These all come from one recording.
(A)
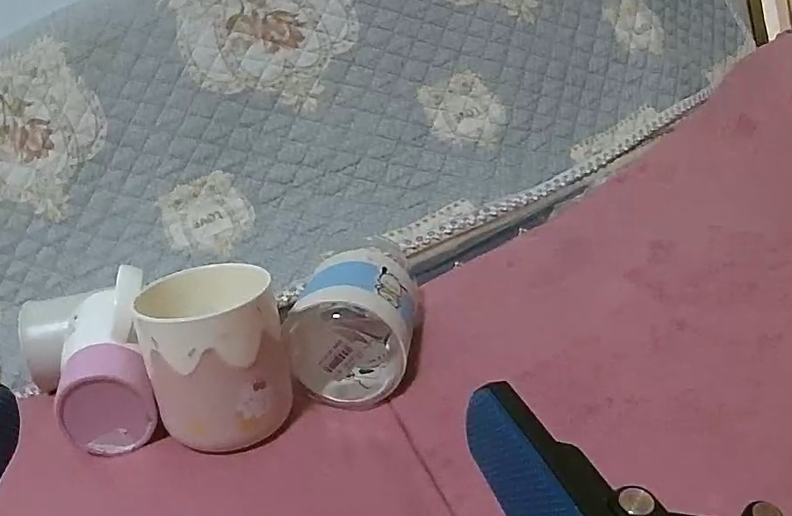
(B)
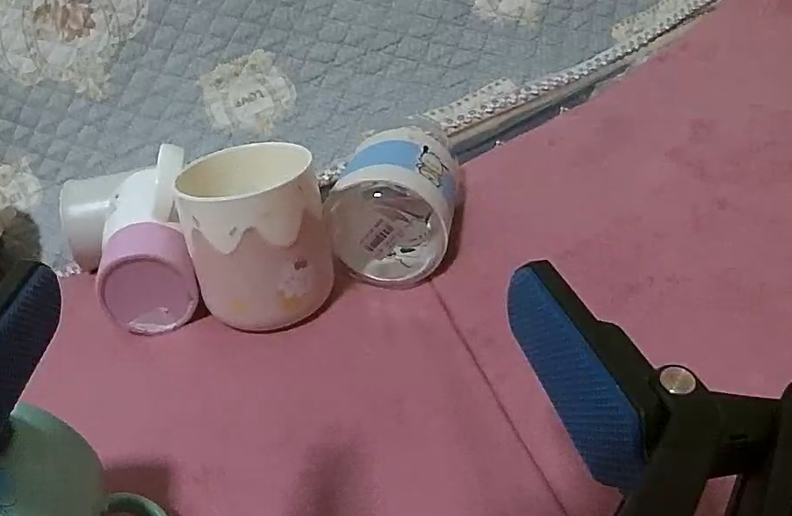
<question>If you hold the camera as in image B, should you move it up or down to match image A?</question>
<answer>Up.</answer>
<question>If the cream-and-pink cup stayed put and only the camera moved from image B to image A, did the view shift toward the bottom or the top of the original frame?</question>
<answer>The top.</answer>
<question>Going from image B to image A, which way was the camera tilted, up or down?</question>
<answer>Up.</answer>
